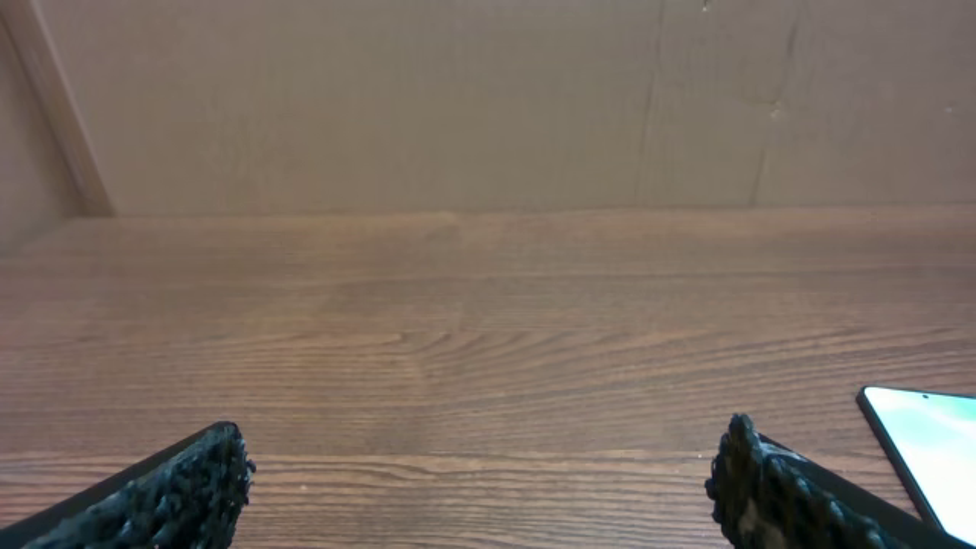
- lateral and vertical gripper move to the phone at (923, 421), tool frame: 26.5 centimetres to the right, then 13.9 centimetres down.
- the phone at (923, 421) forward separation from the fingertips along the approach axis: 16.0 centimetres.
